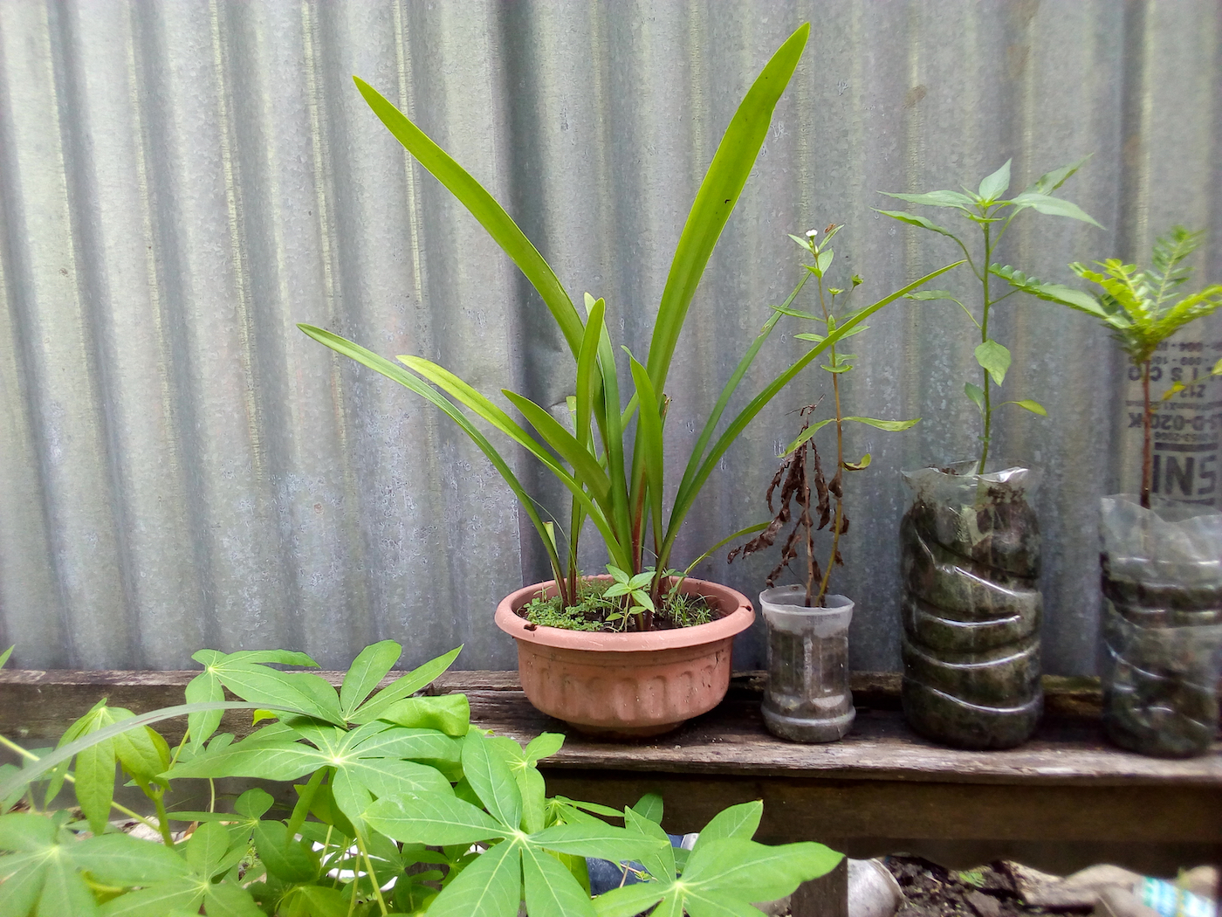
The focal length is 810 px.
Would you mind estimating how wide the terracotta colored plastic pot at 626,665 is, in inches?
~6.0 inches
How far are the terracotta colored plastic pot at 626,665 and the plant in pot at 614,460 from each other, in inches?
~5.9 inches
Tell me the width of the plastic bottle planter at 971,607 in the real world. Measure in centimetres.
~10.0 centimetres
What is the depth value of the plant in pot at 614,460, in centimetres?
~61.1 centimetres
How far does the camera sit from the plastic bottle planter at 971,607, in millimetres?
~574 millimetres
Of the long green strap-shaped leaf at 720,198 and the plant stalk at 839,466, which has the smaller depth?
the long green strap-shaped leaf
